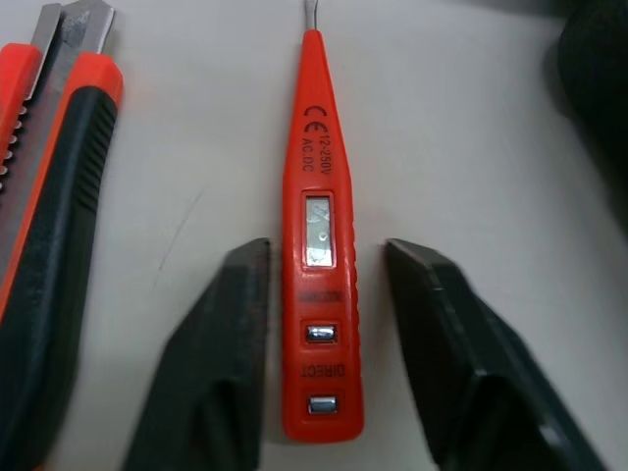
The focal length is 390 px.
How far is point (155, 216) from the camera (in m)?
0.105
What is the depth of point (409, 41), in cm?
12.6
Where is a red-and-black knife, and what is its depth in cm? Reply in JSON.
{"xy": [59, 196], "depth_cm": 8.9}
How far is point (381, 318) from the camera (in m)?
0.099
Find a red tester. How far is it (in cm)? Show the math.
Pixel: (319, 147)
Opposite edges: (281, 224), (353, 220)
Size in the image = √((353 − 281)² + (224 − 220)²) = 72 px
Physical size ≈ 1.8 cm
Distance = focal length × physical size / size in the image = 390 × 1.8 / 72 = 9.8 cm
